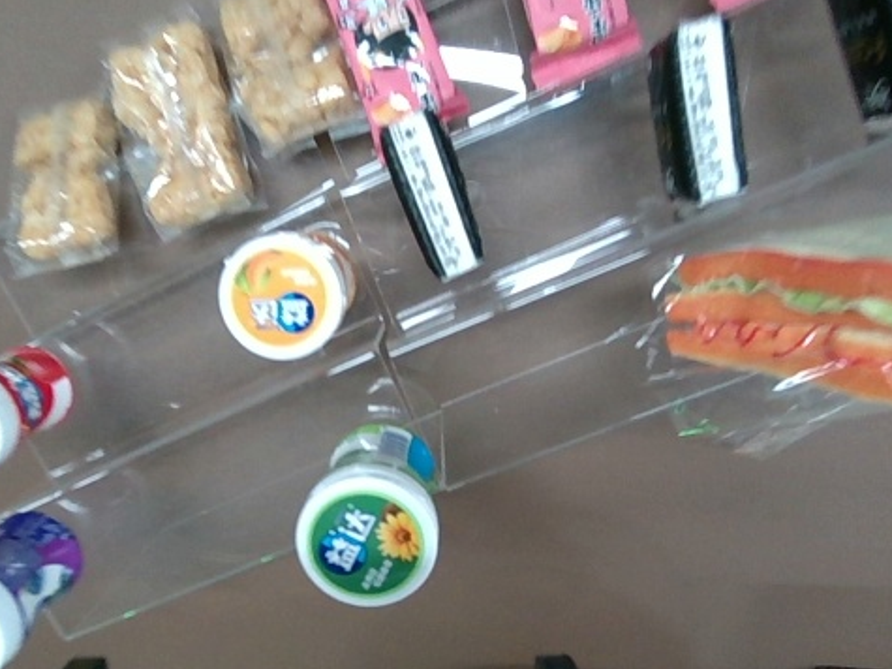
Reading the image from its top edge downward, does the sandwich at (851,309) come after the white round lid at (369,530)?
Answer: No.
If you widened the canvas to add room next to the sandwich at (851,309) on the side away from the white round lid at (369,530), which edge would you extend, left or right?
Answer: Right.
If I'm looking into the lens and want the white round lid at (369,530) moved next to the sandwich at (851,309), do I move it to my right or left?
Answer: Left.
